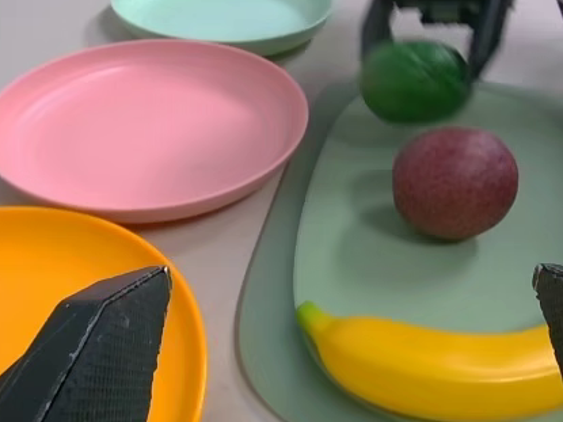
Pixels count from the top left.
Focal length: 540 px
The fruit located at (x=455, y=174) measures 6.0cm across.
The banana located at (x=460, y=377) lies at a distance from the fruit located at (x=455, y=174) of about 10.1cm.
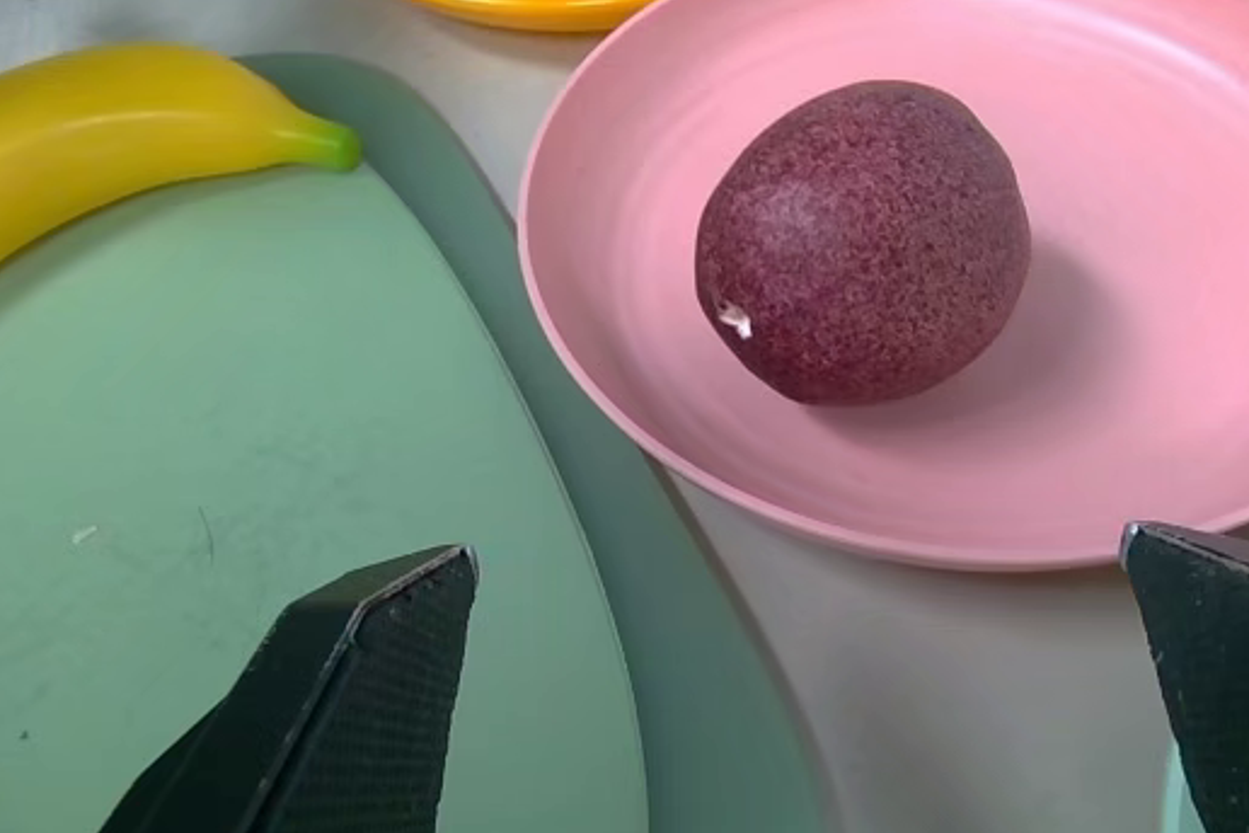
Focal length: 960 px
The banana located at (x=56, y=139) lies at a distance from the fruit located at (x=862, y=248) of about 21.1cm.
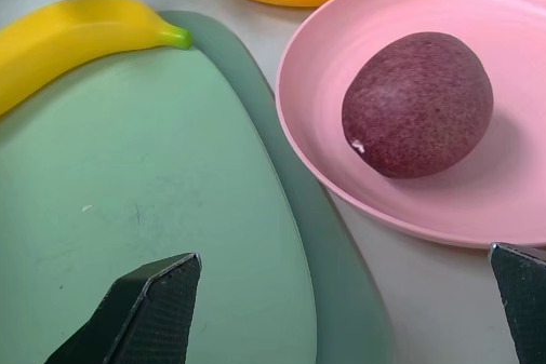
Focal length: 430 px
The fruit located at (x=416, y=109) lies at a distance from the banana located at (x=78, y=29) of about 21.1cm.
